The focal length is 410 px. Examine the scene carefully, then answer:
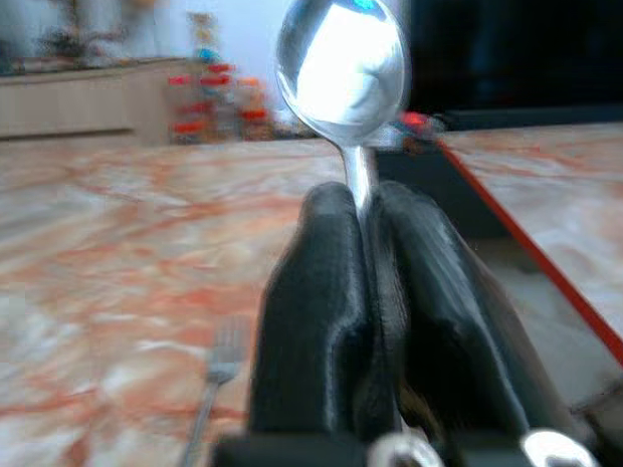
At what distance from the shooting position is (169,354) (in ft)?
0.984

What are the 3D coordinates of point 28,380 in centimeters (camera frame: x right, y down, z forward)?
(-19.6, 10.2, 28.0)

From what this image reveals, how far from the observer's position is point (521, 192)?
0.551 metres

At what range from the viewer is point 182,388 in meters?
0.266

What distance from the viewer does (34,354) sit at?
30.8cm

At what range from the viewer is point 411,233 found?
2.80 inches

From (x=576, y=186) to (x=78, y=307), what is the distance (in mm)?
623

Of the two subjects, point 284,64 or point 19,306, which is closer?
point 284,64

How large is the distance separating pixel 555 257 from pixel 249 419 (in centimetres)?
40.9

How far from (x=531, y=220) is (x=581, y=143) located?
0.552 m

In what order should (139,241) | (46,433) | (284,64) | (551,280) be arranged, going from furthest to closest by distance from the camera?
(139,241), (551,280), (46,433), (284,64)

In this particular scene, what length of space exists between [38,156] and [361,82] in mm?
1250

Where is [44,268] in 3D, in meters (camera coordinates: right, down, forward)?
(-0.295, 0.039, 0.444)

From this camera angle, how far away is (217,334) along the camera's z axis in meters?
0.316

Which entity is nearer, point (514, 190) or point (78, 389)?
point (78, 389)

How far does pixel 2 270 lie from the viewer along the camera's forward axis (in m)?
0.443

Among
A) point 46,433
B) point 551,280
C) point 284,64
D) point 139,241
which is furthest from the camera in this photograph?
point 139,241

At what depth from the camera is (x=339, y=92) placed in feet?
0.384

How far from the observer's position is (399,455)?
64 mm

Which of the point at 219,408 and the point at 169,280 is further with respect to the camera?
the point at 169,280

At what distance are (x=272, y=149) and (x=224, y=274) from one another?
0.608 metres

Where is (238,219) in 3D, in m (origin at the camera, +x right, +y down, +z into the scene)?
(-0.096, -0.019, 0.532)

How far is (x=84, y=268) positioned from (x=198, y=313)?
0.581 feet
